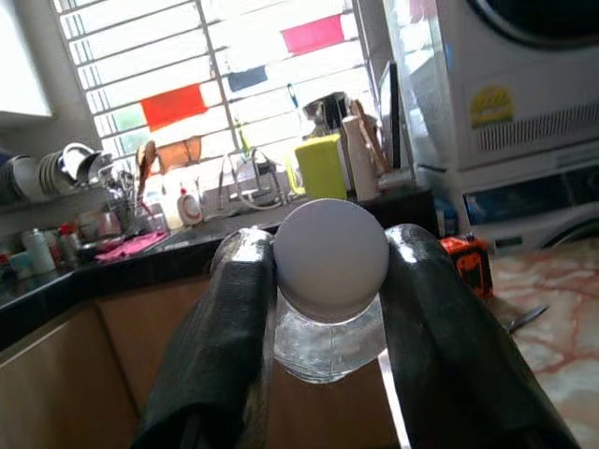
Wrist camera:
**If I'm looking through this camera, how far away is the white round cap located at (331, 248)? No need to be exact.**
9 cm

**Looking at the picture, what's the actual width of the white round cap located at (331, 248)? No need to be exact.**
3 cm

**What is the true 3D distance from the white round cap located at (331, 248) to the bottle located at (188, 206)? No need to be exact.**
155 cm

